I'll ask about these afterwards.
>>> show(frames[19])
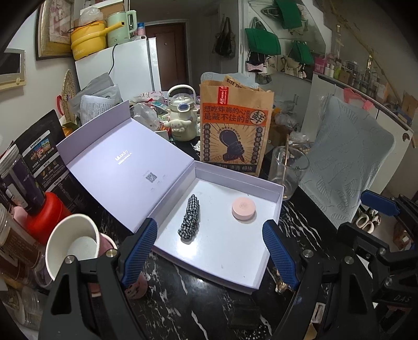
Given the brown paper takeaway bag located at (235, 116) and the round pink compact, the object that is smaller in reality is the round pink compact.
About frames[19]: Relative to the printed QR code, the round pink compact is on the right in the image.
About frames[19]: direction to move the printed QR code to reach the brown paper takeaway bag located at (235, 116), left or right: right
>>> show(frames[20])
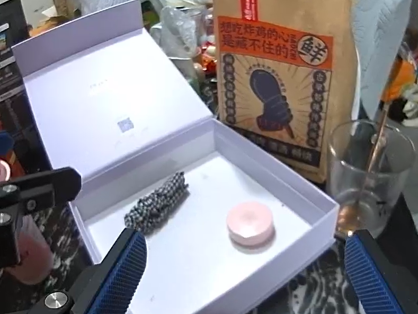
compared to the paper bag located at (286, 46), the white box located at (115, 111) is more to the left in this shot.
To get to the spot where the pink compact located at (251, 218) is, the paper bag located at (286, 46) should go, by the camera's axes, 3.6 cm to the left, 18.1 cm down and 1.2 cm forward.
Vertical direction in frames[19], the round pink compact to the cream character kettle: up.
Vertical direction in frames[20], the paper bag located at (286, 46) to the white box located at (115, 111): down.
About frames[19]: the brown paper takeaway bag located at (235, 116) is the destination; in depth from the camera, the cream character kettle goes closer
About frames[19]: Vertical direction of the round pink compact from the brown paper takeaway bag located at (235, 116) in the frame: down
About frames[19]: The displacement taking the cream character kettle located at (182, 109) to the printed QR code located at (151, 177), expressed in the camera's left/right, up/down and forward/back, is 3.5 cm to the left, 21.2 cm down and 14.8 cm back.
